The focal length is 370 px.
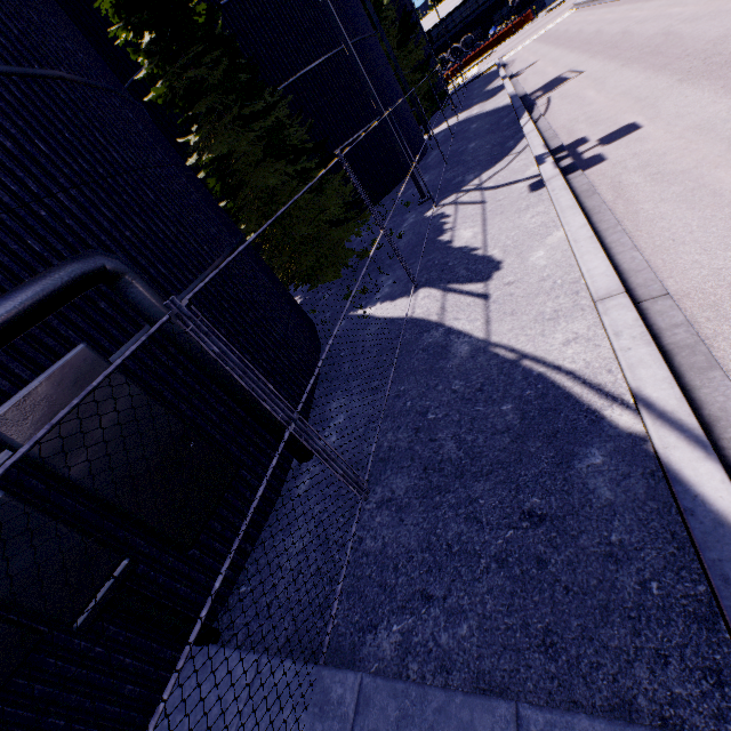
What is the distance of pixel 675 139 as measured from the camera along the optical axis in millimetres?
6934

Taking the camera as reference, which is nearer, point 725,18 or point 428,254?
point 428,254

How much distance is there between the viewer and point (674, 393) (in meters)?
3.24

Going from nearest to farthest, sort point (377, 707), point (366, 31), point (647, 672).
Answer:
1. point (647, 672)
2. point (377, 707)
3. point (366, 31)

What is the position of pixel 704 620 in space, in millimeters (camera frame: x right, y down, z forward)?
(2331, 1757, 2516)

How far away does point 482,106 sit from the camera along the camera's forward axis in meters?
23.1

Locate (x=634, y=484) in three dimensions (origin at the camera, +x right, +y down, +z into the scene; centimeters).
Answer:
(246, 109, 335)

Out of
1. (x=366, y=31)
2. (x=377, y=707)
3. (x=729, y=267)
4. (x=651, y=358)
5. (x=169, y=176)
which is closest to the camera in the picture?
(x=377, y=707)

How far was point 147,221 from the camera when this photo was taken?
5359 mm

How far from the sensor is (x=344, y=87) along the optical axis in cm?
1645

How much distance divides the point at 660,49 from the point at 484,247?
979 cm

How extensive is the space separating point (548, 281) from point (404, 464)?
4.11 m

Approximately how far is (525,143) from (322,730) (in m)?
15.6

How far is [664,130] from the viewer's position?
7441 millimetres

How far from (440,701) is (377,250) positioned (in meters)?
11.5

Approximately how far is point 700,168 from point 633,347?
14.6 feet

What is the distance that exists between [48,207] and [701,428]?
275 inches

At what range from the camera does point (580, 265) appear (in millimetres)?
5309

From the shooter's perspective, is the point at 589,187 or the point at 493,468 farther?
the point at 589,187

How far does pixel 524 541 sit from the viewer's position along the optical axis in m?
3.36

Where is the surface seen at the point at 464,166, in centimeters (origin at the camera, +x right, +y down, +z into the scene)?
(386, -778, 1427)

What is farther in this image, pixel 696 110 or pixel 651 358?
pixel 696 110

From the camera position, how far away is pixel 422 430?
5.05 metres
